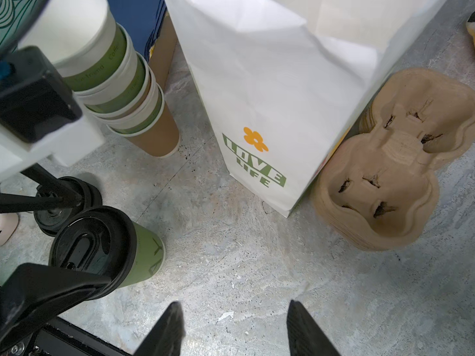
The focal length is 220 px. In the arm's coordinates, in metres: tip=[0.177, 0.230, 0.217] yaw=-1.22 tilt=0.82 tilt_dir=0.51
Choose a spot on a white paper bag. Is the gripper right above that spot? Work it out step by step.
White paper bag: pixel (291, 61)
Where the gripper would land: (258, 284)
Gap right in the image ≈ 0.030 m
Gap up in the image ≈ 0.088 m
Image right, in the arm's axes = (cos(yaw), sin(yaw)) = (cos(-1.22), sin(-1.22)) = (0.344, -0.939)
Image up, in the arm's axes = (-sin(yaw), cos(yaw)) = (0.939, 0.344)
Move = gap right * image right + gap up * image up = 0.030 * (0.344, -0.939) + 0.088 * (0.939, 0.344) = (0.093, 0.002) m
Goal = tip + move = (0.177, 0.230) + (0.093, 0.002) = (0.270, 0.232) m
Distance to move = sqrt(0.093^2 + 0.002^2) = 0.093 m
Lined up (within 0.02 m)? 0.093 >= 0.02, so no
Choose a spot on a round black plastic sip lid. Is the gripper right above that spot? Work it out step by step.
Round black plastic sip lid: pixel (93, 245)
Where the gripper would land: (258, 284)
Gap right in the image ≈ -0.151 m
Gap up in the image ≈ 0.039 m
Image right, in the arm's axes = (cos(yaw), sin(yaw)) = (cos(-1.22), sin(-1.22)) = (0.344, -0.939)
Image up, in the arm's axes = (-sin(yaw), cos(yaw)) = (0.939, 0.344)
Move = gap right * image right + gap up * image up = -0.151 * (0.344, -0.939) + 0.039 * (0.939, 0.344) = (-0.015, 0.155) m
Goal = tip + move = (0.177, 0.230) + (-0.015, 0.155) = (0.162, 0.385) m
Distance to move = sqrt((-0.015)^2 + 0.155^2) = 0.156 m
Lined up (within 0.02 m)? 0.156 >= 0.02, so no
